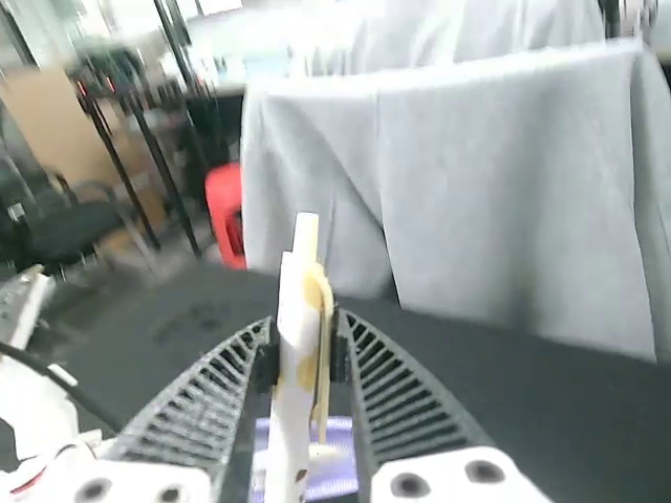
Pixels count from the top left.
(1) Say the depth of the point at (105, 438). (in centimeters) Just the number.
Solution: 48.1
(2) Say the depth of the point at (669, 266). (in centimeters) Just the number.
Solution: 52.3
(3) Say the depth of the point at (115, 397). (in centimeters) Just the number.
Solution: 52.9
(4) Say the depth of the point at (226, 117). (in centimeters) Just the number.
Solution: 229.4
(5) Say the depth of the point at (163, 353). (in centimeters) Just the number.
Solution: 57.0
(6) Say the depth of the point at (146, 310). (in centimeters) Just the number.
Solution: 65.4
